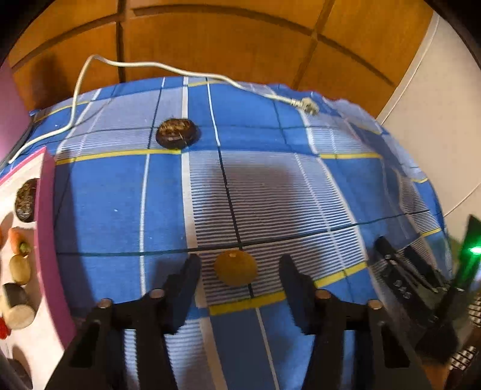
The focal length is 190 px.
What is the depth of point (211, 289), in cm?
12.4
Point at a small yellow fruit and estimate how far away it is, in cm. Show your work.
Pixel: (234, 267)
Edges: (214, 268), (257, 268)
Apparent size = 257 - 214 = 43 px
True size ≈ 2.9 cm
Depth = focal length * true size / apparent size = 190 * 2.9 / 43 = 12.8 cm
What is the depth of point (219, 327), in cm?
10.9
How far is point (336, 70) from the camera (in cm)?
31.7
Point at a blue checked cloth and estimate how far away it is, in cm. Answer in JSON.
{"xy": [273, 179], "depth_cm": 19.2}
